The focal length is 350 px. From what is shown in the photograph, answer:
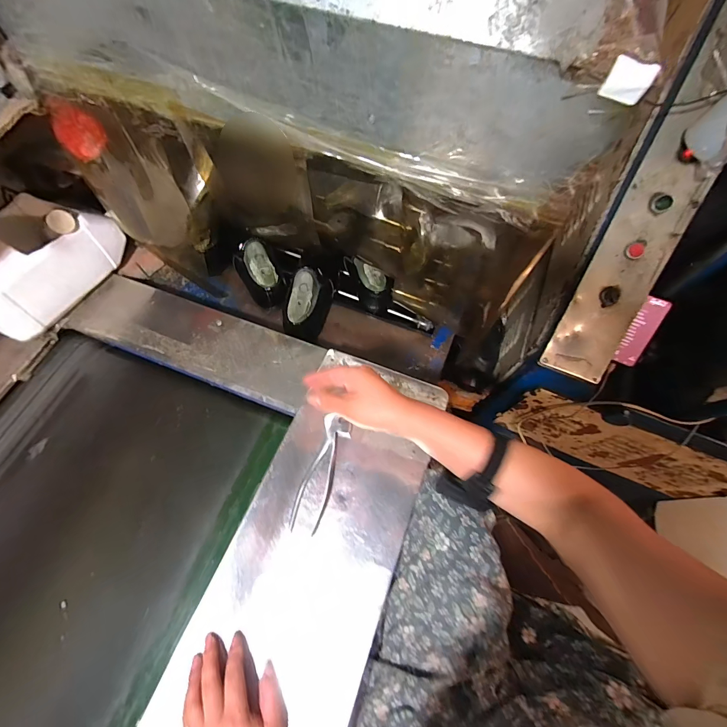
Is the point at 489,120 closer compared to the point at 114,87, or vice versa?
the point at 489,120

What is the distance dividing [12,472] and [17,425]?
77mm

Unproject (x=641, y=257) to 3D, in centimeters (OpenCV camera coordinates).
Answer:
(54.4, -20.7, 69.0)

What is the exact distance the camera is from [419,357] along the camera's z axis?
0.706m

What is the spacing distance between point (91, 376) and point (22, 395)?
4.21 inches

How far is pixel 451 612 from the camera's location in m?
0.425

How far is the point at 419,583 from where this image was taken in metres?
0.446

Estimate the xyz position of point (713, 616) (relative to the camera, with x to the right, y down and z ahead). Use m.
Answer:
(0.210, 0.152, 0.212)

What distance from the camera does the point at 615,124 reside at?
0.967 ft

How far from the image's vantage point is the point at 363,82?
1.092ft

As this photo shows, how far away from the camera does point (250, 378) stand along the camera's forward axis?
1.985 feet

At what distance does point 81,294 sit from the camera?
0.660 meters

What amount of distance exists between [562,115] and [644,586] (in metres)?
0.379

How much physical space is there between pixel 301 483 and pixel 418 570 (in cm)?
19.9

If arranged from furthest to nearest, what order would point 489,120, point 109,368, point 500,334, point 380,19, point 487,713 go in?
point 500,334, point 109,368, point 487,713, point 489,120, point 380,19

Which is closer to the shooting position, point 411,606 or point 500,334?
point 411,606

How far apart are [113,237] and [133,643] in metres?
0.675

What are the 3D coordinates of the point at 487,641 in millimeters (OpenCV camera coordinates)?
(145, 323, 410)

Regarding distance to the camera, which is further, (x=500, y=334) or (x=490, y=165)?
(x=500, y=334)

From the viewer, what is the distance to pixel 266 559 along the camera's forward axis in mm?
485

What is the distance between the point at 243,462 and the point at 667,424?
35.01 inches

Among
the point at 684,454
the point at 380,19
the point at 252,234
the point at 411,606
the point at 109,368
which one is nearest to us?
the point at 380,19

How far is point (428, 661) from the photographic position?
408 mm
